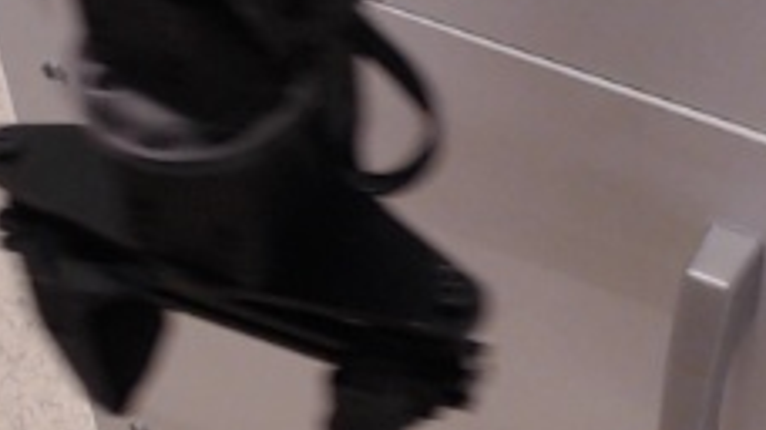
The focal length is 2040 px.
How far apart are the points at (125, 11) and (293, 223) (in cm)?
6.8
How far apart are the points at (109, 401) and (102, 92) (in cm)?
10.7
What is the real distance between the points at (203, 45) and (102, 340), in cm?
11.5
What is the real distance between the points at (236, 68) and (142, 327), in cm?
12.0
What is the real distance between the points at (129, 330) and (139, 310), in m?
0.005
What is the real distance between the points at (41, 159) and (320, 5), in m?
0.09
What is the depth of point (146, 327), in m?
0.43
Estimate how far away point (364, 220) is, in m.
0.38
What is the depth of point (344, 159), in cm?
38.8
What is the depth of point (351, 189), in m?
0.38
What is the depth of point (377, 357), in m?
0.38
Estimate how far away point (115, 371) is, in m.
0.43
